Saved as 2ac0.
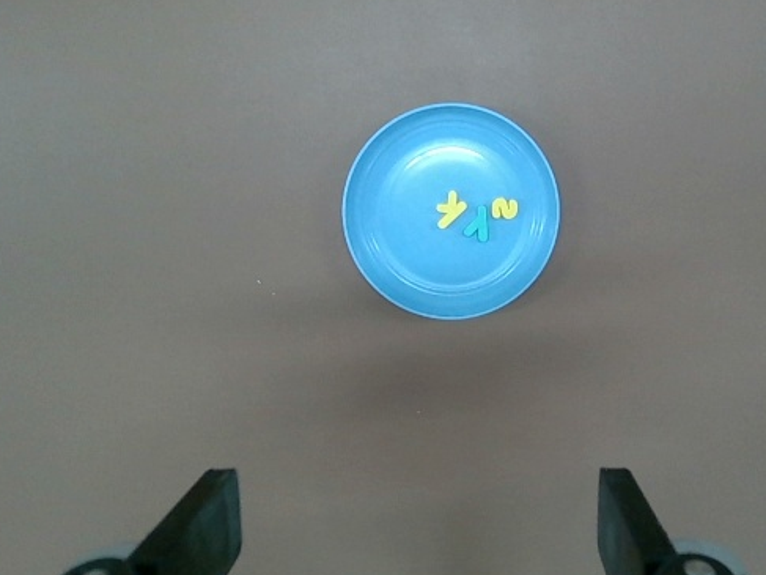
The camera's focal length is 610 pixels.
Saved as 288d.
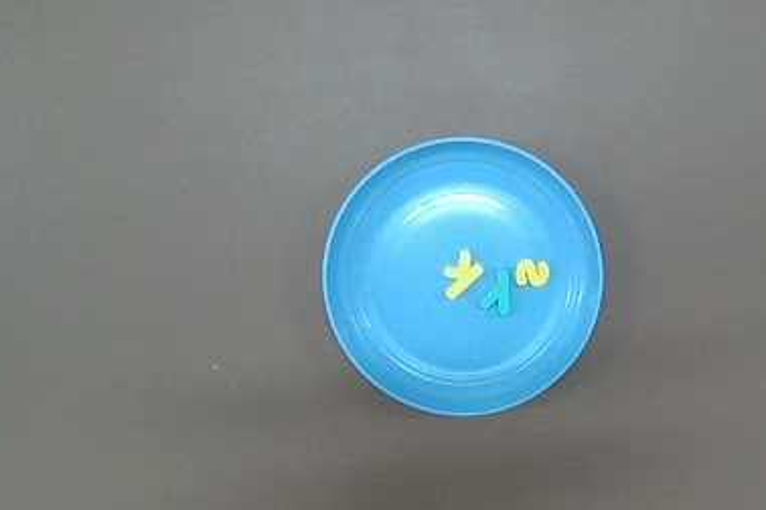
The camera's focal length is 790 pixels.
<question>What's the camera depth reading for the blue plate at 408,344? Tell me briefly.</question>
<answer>The camera is 579 mm from the blue plate at 408,344.</answer>
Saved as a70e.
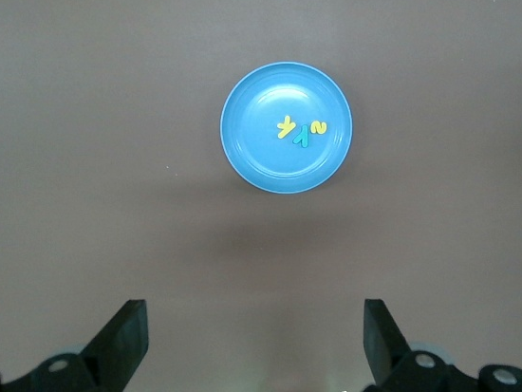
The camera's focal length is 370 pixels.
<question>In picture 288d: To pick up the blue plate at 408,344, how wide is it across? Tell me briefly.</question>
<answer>Something like 199 mm.</answer>
